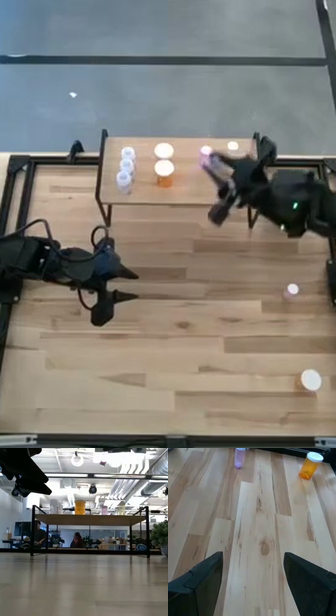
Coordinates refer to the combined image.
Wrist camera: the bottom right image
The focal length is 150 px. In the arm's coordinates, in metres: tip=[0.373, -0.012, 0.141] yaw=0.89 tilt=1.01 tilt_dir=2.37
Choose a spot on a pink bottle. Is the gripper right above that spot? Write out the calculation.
Pink bottle: at (240, 457)
Where the gripper would land: (234, 607)
Gap right in the picture ≈ -0.002 m
Gap up in the picture ≈ 0.384 m
Picture right, in the arm's axes = (cos(yaw), sin(yaw)) = (cos(0.89), sin(0.89)) = (0.629, 0.777)
Picture up, in the arm's axes = (-sin(yaw), cos(yaw)) = (-0.777, 0.629)
Move = gap right · picture right + gap up · picture up = -0.002 · (0.629, 0.777) + 0.384 · (-0.777, 0.629) = (-0.300, 0.240) m
Target = tip + move = (0.373, -0.012) + (-0.300, 0.240) = (0.073, 0.228) m
Length of the move = √((-0.300)² + 0.240²) = 0.384 m
Lined up (within 0.02 m)? 0.384 ≥ 0.02, so no
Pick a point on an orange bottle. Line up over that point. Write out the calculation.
Orange bottle: at (310, 465)
Where the gripper would land: (234, 607)
Gap right in the picture ≈ 0.203 m
Gap up in the picture ≈ 0.377 m
Picture right, in the arm's axes = (cos(yaw), sin(yaw)) = (cos(0.89), sin(0.89)) = (0.629, 0.777)
Picture up, in the arm's axes = (-sin(yaw), cos(yaw)) = (-0.777, 0.629)
Move = gap right · picture right + gap up · picture up = 0.203 · (0.629, 0.777) + 0.377 · (-0.777, 0.629) = (-0.165, 0.395) m
Target = tip + move = (0.373, -0.012) + (-0.165, 0.395) = (0.208, 0.383) m
Length of the move = √((-0.165)² + 0.395²) = 0.428 m
Lined up to begin with (within 0.02 m)? 0.428 ≥ 0.02, so no
